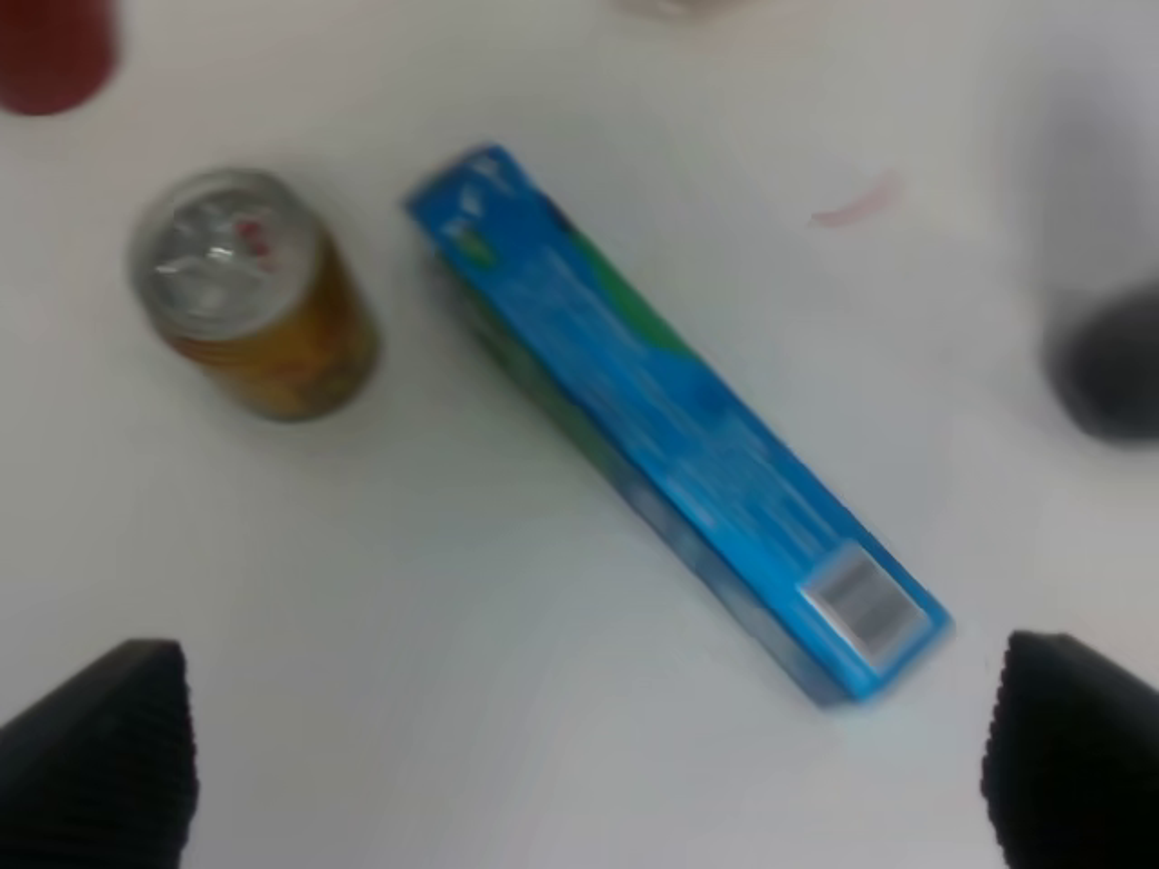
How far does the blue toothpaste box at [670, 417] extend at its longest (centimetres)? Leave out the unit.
22.8
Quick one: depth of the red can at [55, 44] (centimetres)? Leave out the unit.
43.2
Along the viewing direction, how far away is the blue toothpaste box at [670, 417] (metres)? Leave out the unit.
0.366
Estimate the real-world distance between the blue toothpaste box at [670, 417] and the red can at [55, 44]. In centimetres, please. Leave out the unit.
28.6
